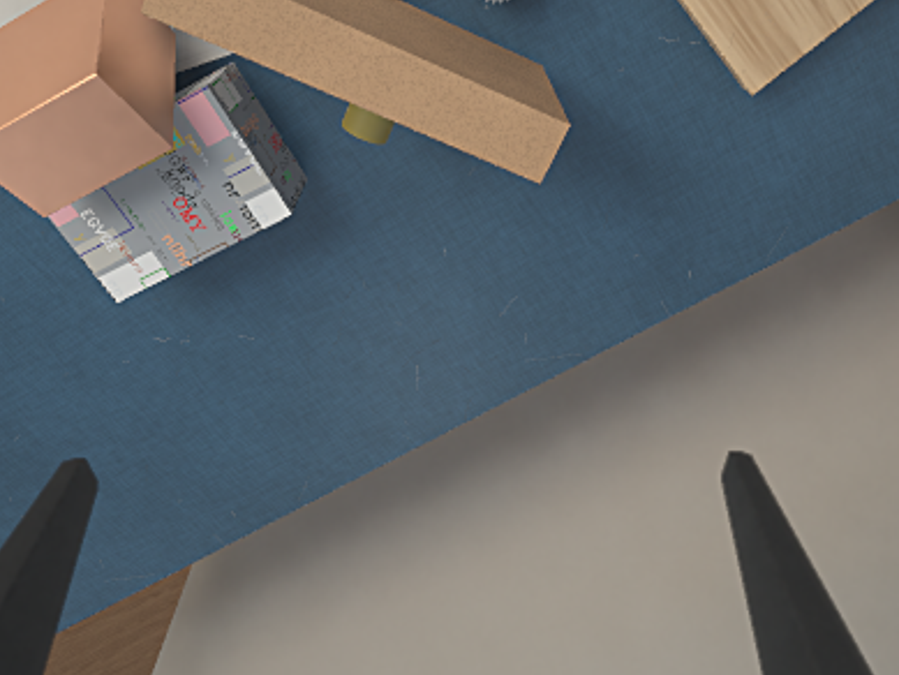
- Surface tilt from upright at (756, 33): 90 deg
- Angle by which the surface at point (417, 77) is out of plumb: 90 deg
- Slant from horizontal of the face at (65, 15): 65 deg
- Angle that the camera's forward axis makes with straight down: 30 deg
